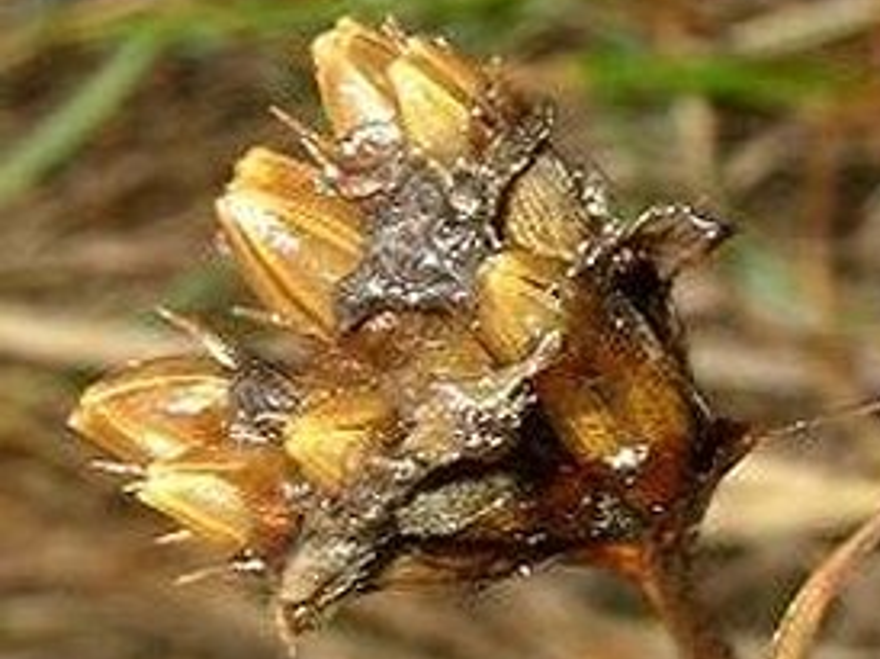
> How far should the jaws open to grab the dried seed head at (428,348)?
The dried seed head at (428,348): about 19 mm.
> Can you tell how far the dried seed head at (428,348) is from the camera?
170 mm.
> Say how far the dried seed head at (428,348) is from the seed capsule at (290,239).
Roughly 7 mm.
